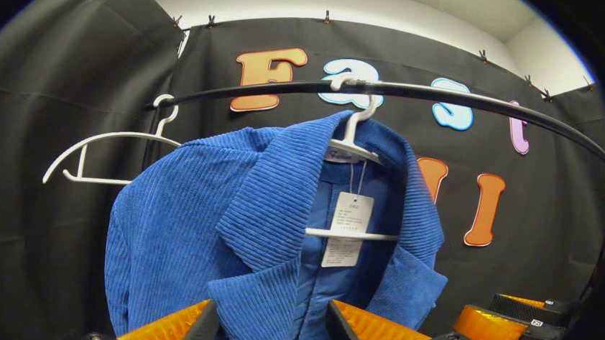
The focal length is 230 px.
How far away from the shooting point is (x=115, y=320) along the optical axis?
10.8 centimetres

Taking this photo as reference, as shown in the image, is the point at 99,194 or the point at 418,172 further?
the point at 99,194

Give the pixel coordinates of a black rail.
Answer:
[463,98]

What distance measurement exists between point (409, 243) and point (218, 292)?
0.185 m

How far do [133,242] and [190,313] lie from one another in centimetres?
8.0

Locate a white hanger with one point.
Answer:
[352, 146]

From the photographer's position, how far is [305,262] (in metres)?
0.236

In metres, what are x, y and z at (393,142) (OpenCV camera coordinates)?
(0.095, -0.034, 0.227)

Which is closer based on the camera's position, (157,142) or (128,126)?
(157,142)

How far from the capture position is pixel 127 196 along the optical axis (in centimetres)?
14.4

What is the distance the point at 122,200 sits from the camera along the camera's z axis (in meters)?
0.140

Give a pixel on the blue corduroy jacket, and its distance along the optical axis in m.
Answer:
[190, 239], 0.160 m

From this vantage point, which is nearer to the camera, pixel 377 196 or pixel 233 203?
pixel 233 203

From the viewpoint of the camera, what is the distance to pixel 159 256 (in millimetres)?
142

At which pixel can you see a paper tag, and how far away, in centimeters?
(348, 224), 24.4 centimeters

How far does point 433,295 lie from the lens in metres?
0.185

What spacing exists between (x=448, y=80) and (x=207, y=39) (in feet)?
3.406

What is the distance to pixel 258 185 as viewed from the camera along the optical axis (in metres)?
0.176

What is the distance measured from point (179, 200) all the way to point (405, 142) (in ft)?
0.723

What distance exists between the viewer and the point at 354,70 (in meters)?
0.740

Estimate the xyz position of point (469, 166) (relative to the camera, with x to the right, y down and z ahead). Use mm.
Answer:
(581, -33, 642)
